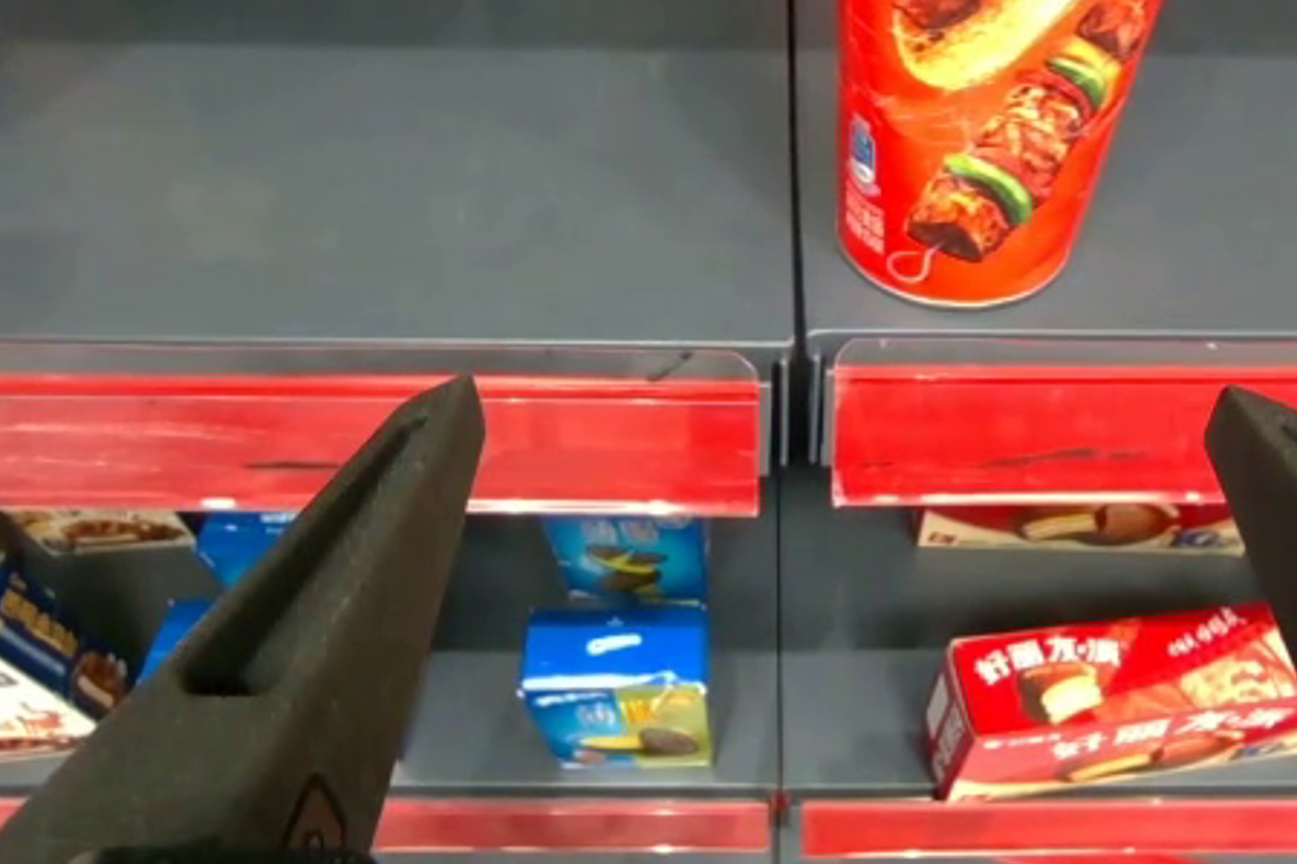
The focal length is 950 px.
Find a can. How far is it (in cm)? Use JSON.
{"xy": [998, 10], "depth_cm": 18.6}
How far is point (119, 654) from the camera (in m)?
0.562
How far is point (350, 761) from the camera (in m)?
0.085
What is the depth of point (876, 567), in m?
0.630
